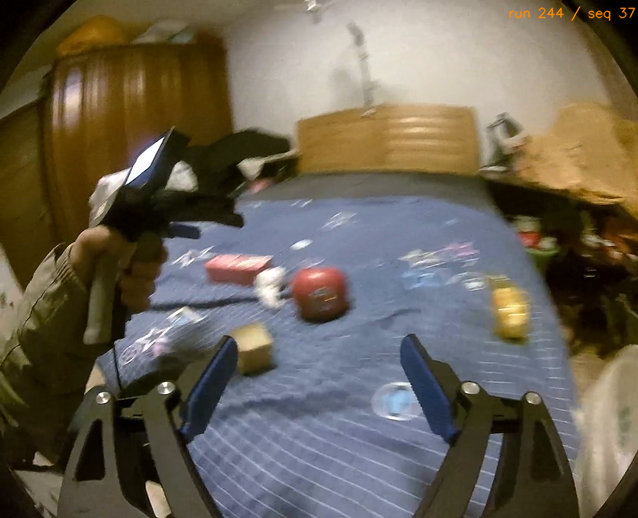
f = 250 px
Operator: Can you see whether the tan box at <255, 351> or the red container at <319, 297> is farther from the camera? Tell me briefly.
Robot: I think the red container.
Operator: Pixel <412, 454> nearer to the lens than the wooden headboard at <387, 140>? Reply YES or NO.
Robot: YES
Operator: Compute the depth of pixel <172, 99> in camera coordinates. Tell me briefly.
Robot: About 151.8 centimeters.
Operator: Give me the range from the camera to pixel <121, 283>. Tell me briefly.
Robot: Looks like 15.9 centimeters.
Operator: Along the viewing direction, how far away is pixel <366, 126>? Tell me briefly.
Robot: 163.8 centimeters from the camera.
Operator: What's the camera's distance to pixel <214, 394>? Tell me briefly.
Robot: Around 8.1 centimeters.
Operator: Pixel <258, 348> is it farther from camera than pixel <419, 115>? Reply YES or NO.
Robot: NO
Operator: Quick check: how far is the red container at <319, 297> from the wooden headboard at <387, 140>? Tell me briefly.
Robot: Roughly 173.1 centimeters in a straight line.
